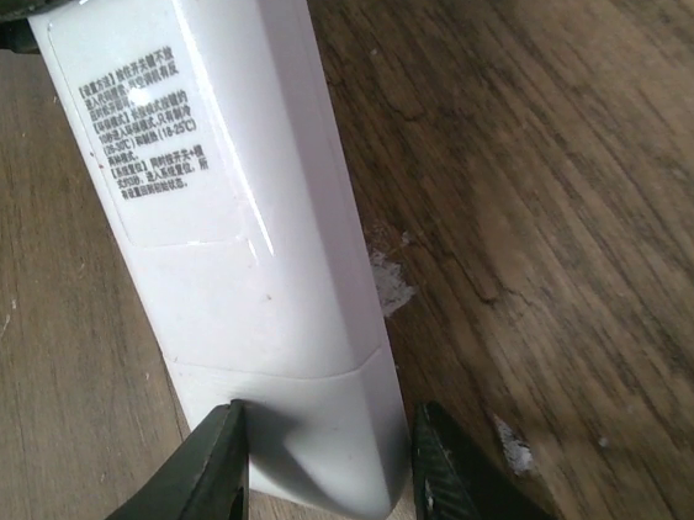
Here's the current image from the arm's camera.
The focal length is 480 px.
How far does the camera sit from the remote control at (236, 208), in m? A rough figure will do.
about 0.08 m
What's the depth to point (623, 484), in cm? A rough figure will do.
about 8 cm
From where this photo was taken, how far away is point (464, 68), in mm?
about 105 mm
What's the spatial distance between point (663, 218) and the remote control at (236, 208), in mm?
about 73 mm
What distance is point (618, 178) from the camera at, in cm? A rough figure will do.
about 9 cm
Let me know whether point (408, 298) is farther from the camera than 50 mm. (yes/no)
yes
